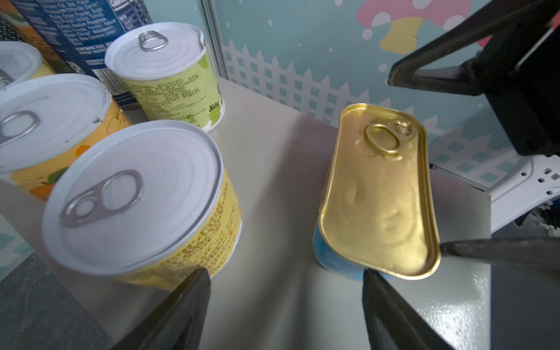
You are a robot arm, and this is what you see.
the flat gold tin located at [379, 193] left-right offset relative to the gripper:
53 millimeters to the right.
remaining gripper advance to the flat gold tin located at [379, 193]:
27 millimeters.
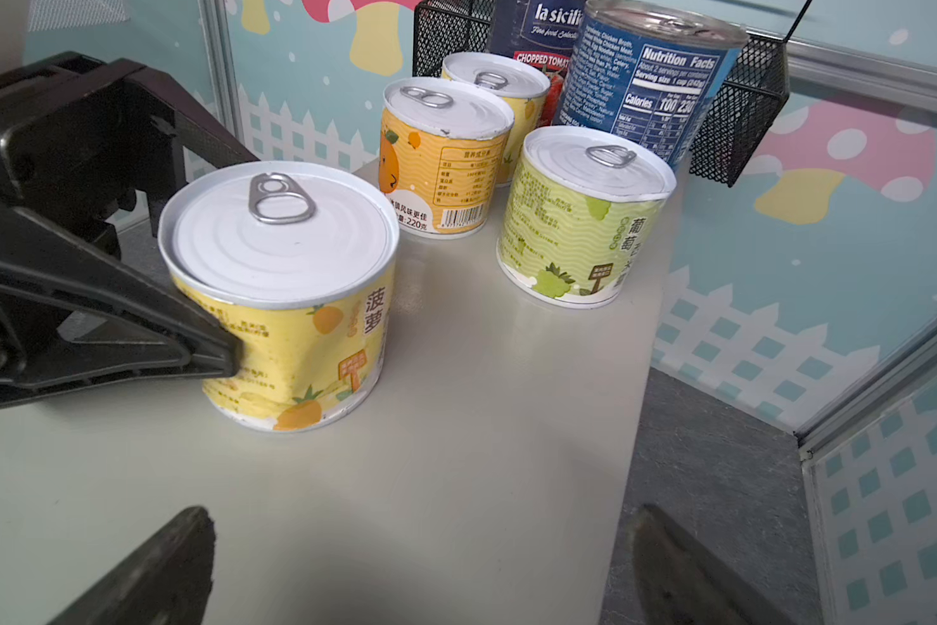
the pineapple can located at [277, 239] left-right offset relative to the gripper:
44 millimeters to the left.
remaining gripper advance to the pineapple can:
68 millimeters.
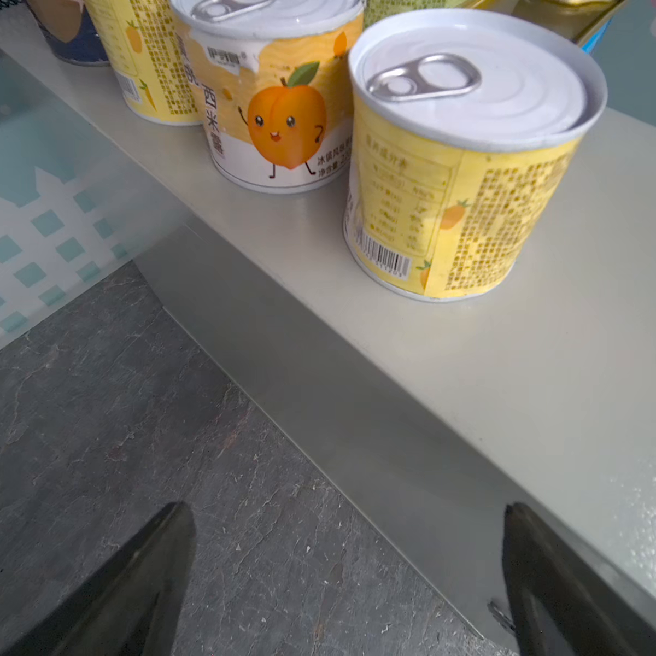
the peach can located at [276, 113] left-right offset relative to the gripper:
24 millimeters to the left.
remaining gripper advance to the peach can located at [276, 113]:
98 millimeters.
